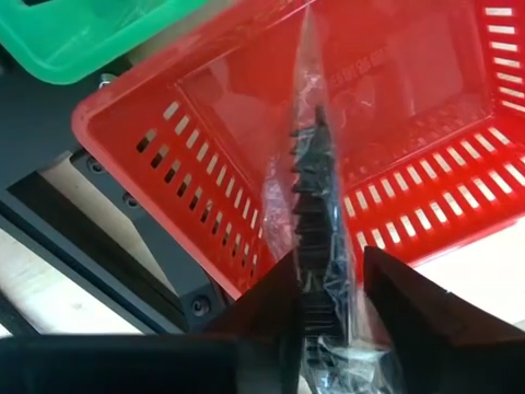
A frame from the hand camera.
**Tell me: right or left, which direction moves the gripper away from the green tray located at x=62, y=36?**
right

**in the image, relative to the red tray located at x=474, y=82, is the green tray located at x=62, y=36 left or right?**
left

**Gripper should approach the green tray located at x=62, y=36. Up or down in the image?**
up

